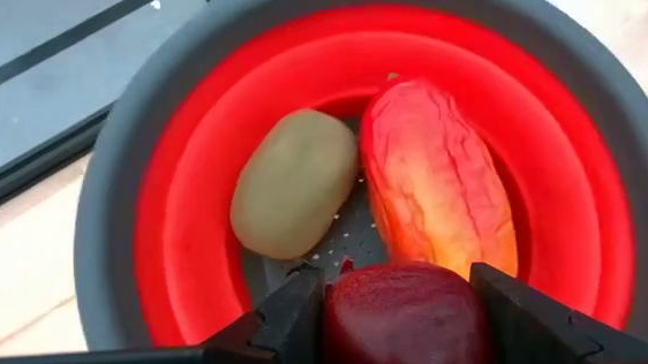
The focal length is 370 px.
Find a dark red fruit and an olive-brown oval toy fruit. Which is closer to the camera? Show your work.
Dark red fruit: pixel (407, 363), depth: about 7.4 cm
Olive-brown oval toy fruit: pixel (298, 174), depth: about 15.6 cm
Compare the depths: 7.4 < 15.6
Closer: dark red fruit
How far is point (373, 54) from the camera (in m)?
0.170
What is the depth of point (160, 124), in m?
0.139
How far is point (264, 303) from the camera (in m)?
0.078
